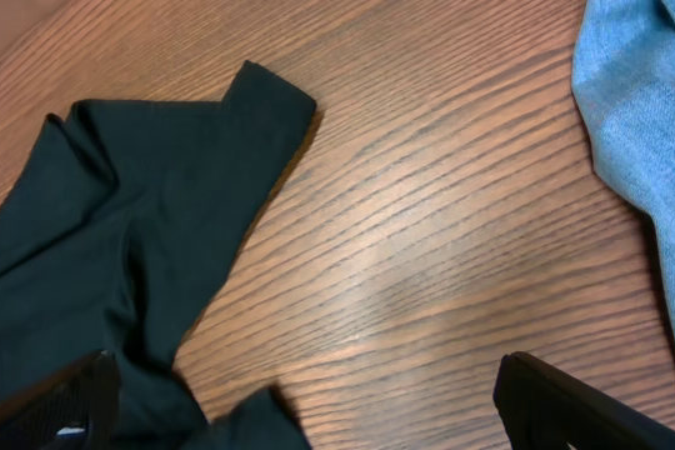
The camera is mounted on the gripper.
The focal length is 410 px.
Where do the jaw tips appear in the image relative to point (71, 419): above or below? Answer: Above.
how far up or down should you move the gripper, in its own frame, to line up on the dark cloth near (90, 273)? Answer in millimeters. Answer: Down by 112 mm.
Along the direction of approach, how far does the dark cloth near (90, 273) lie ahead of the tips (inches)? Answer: 8.8 in.
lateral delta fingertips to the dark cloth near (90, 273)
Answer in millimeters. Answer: Left by 188 mm.
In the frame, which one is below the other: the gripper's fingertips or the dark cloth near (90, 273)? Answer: The gripper's fingertips.
